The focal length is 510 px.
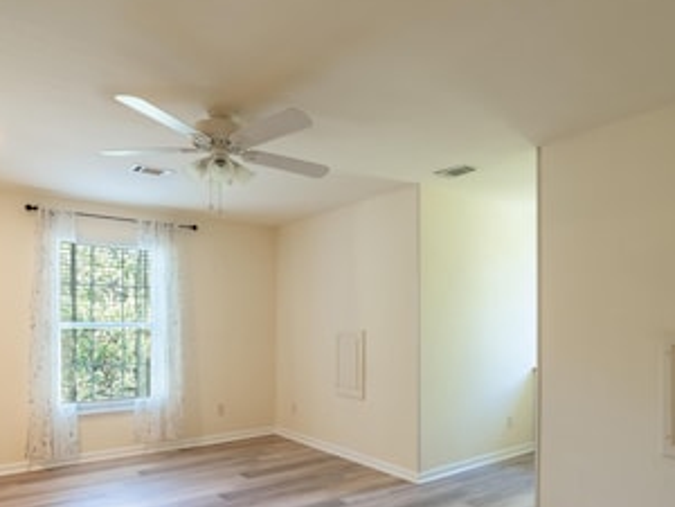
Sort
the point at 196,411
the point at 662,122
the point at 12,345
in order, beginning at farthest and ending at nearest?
the point at 196,411 → the point at 12,345 → the point at 662,122

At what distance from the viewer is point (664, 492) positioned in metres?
2.60

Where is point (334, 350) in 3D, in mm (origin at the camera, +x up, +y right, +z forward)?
(-1044, -34, 5174)

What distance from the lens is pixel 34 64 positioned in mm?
2462

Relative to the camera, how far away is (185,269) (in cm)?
552

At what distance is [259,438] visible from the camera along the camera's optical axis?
5660 millimetres

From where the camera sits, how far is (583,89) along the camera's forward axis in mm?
2694

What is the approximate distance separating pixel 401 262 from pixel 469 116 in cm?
172

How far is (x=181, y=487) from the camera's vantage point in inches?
154

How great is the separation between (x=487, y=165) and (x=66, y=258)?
3.91 metres

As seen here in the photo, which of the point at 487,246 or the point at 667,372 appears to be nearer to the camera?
the point at 667,372

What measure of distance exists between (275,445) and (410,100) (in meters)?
3.97

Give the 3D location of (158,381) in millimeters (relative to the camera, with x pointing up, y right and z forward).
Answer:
(-1385, -1873, 5205)

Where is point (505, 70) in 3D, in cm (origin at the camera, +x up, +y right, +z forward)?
(82, 79, 252)

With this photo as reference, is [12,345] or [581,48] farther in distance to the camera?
[12,345]

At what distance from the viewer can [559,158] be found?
11.0 ft

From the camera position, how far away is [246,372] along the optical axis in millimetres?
5817

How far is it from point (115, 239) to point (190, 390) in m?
1.74

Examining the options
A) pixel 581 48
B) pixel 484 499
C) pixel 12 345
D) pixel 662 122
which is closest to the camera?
pixel 581 48

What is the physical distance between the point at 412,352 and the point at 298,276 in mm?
1970

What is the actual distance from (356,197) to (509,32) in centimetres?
278

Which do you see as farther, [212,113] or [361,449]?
[361,449]

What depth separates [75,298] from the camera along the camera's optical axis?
4934 mm
